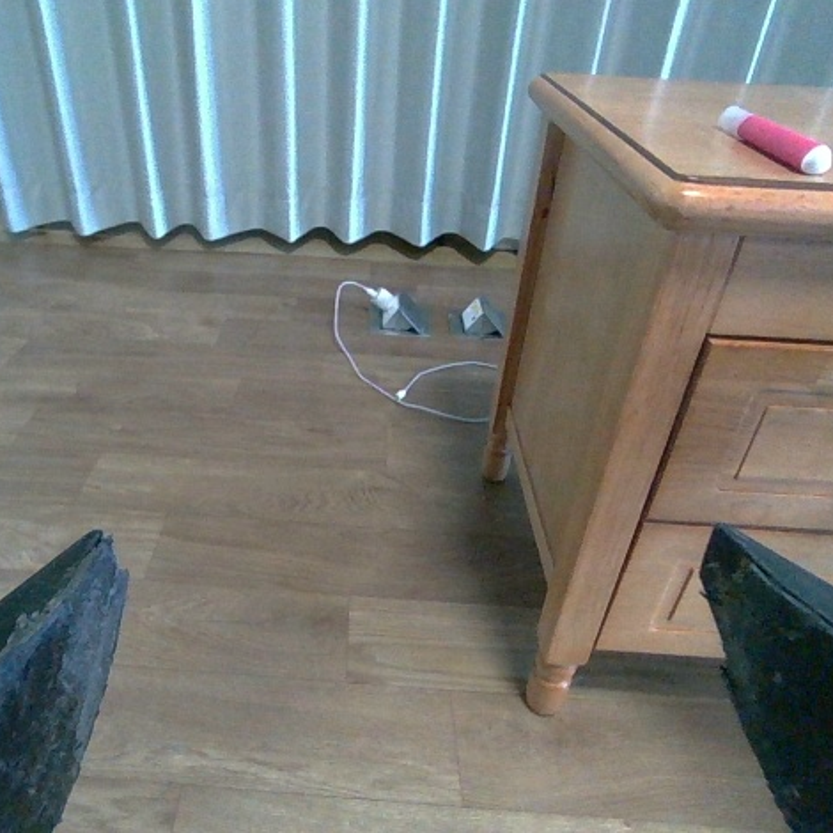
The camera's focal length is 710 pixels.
Quick one: lateral offset from the jaws to the pink marker at pixel 805,155? (Unit: centimetres) A rough figure will do. Return JSON. Count right as positive.

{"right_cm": 25}

how far forward must the claw go to be level with the pink marker at pixel 805,155
(Unit: centimetres) A rough figure will do. Return JSON.

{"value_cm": 33}

